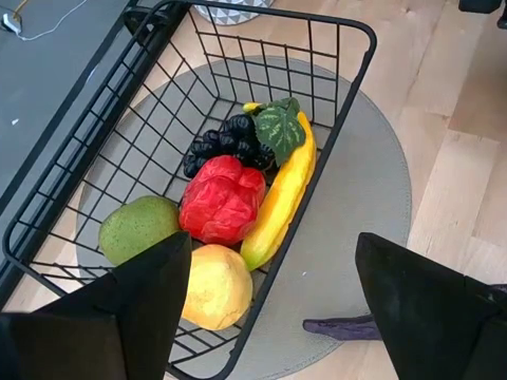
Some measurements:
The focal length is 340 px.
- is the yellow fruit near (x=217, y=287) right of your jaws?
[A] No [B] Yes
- A
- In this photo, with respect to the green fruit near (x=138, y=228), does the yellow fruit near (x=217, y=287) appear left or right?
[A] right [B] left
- A
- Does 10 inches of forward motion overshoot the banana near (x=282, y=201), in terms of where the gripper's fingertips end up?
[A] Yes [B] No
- A
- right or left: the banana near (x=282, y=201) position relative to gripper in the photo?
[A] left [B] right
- B
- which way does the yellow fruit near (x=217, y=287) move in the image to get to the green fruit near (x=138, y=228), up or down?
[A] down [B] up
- B
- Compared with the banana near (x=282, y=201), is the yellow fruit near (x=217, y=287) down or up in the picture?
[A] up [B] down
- B
